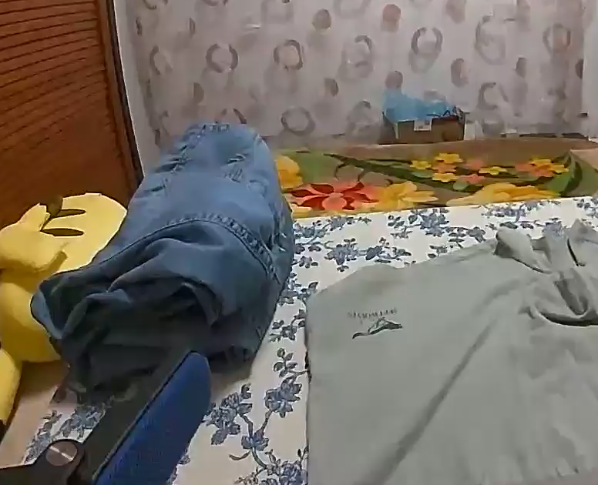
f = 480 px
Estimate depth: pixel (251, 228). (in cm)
32.9 cm, roughly.
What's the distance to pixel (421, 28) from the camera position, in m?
I'd estimate 1.904 m.
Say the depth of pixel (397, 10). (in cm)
Its depth is about 188.8 cm.
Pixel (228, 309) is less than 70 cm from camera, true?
Yes.
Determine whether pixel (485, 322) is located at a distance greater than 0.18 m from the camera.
Yes.
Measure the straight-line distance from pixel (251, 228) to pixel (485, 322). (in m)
About 0.188 m apart.
